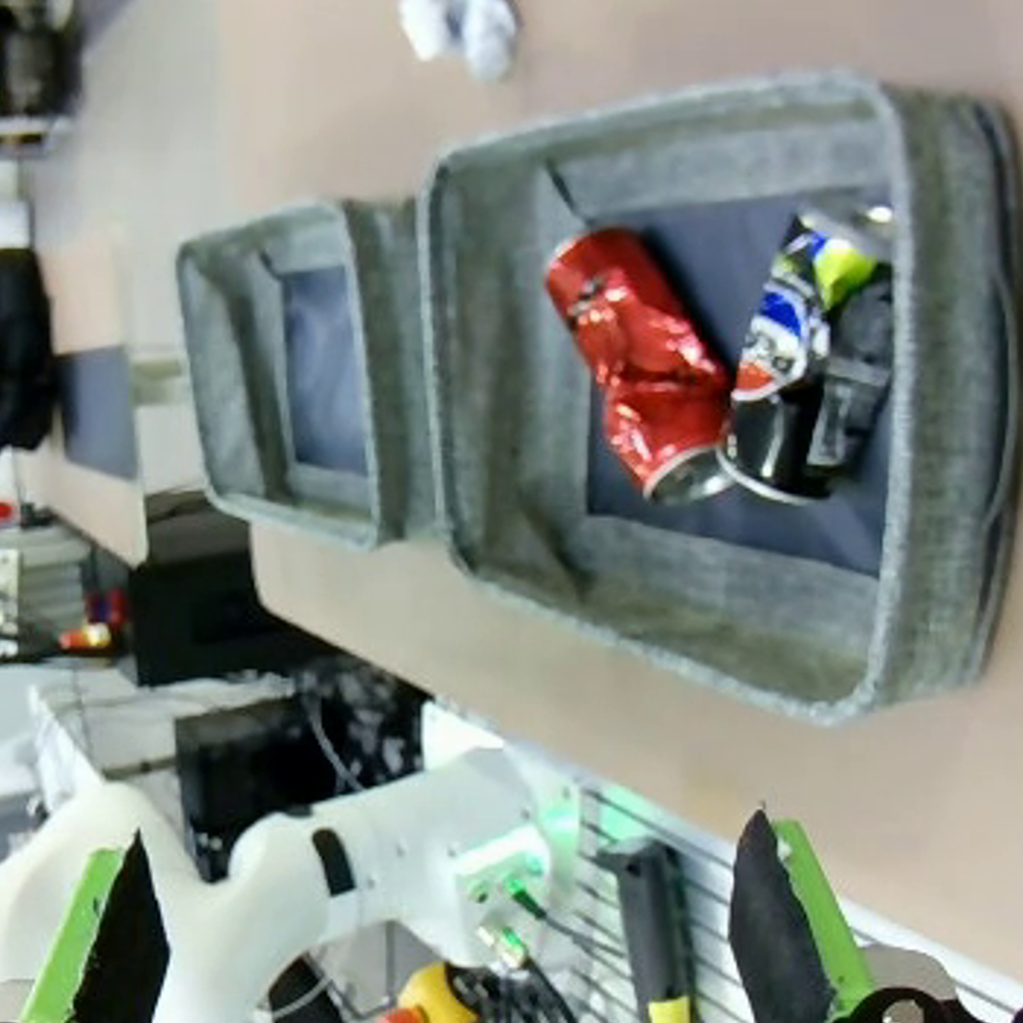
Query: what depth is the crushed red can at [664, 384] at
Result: about 45.4cm
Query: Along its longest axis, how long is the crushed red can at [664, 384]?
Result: about 12.9cm
